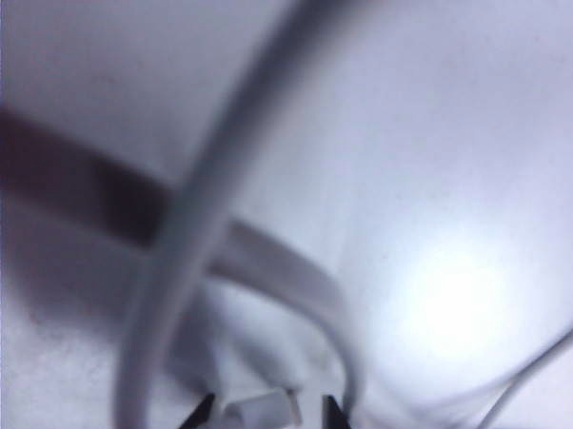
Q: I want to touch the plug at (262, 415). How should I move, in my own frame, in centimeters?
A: left: 0.3 centimeters, down: 1.0 centimeters, forward: 0.5 centimeters
